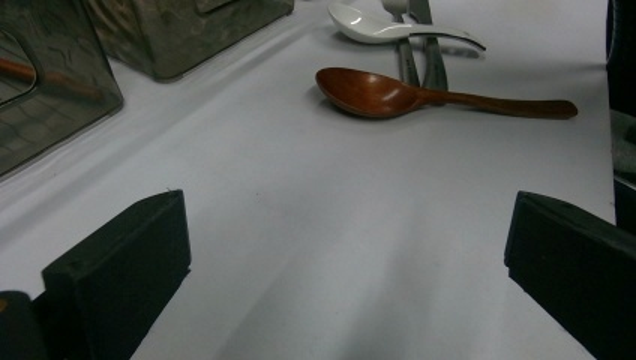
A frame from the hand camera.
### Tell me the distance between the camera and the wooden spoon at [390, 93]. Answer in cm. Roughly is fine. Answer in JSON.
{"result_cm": 20}

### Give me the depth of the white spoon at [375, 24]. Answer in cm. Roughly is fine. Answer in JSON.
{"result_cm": 26}

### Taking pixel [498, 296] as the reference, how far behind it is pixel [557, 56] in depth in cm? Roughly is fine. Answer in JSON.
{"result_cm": 15}

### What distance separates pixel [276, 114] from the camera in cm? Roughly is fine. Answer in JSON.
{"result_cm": 20}

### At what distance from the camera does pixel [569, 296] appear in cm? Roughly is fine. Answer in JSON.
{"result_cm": 7}

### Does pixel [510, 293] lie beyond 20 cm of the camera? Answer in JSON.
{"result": false}

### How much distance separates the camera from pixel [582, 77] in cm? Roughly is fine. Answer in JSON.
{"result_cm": 27}

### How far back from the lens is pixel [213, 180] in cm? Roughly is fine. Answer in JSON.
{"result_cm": 16}

